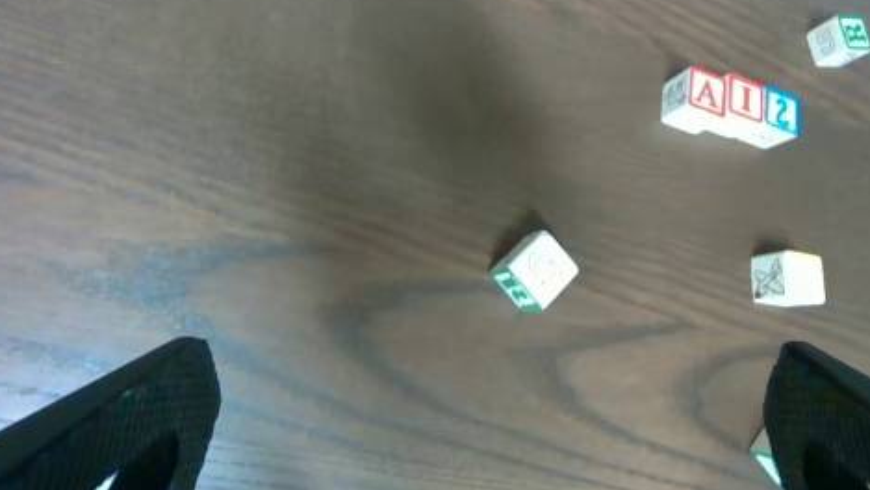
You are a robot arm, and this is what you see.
- Would lining up on the green block located at (509,281) mean heading right? (Y/N)
- Y
- How far ahead along the tool axis is the green block located at (509,281) from the TCP?
- 187mm
